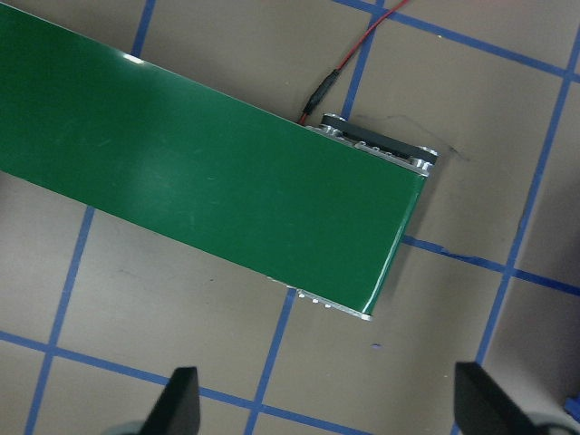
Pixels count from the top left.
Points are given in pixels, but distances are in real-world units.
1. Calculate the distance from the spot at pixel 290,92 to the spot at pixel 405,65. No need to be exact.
135 millimeters.
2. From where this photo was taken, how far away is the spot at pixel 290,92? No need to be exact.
474 millimeters.
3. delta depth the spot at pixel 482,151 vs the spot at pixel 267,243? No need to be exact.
75 millimeters.
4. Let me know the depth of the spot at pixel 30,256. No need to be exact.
473 millimeters.
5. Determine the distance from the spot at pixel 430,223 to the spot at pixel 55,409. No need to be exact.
487 millimeters.
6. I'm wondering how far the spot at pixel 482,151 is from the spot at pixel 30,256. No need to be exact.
533 millimeters.
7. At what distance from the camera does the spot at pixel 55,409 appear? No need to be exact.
484 millimeters.
